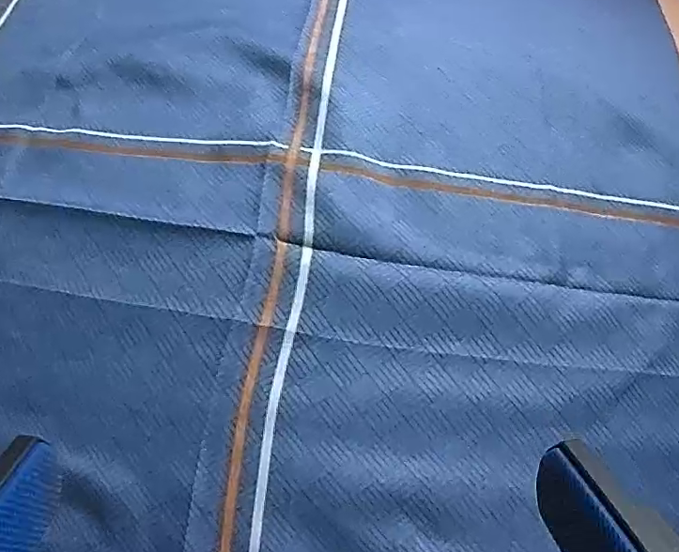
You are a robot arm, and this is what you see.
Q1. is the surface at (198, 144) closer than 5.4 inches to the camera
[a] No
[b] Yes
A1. a

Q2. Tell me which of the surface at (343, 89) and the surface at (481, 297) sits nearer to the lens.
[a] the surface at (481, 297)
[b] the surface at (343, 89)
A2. a

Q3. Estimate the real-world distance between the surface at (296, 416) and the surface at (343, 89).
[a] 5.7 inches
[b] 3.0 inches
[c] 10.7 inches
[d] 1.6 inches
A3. a

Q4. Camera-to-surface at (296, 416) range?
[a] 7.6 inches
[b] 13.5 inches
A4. a

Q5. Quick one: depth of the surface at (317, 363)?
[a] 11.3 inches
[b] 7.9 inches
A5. b

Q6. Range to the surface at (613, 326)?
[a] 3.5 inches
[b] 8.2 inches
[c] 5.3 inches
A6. b

